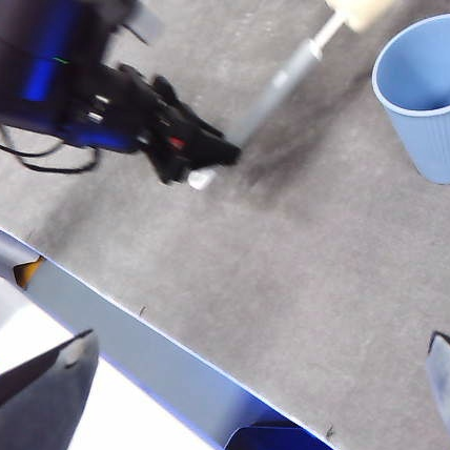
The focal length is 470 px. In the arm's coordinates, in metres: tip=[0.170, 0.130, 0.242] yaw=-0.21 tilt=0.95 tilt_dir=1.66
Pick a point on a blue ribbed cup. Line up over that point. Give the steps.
Blue ribbed cup: at (436, 74)
Where the gripper would land: (390, 449)
Error right in the picture: about 0.075 m
Error up in the picture: about 0.242 m
Picture right, in the arm's axes = (cos(yaw), sin(yaw)) = (cos(-0.21), sin(-0.21)) = (0.978, -0.208)
Picture up, in the arm's axes = (-sin(yaw), cos(yaw)) = (0.208, 0.978)
Move = error right * picture right + error up * picture up = 0.075 * (0.978, -0.208) + 0.242 * (0.208, 0.978) = (0.124, 0.221) m
Goal = tip + move = (0.170, 0.130) + (0.124, 0.221) = (0.294, 0.351) m
Distance to move = sqrt(0.124^2 + 0.221^2) = 0.253 m
Lined up before moving (within 0.02 m)? 0.253 >= 0.02, so no
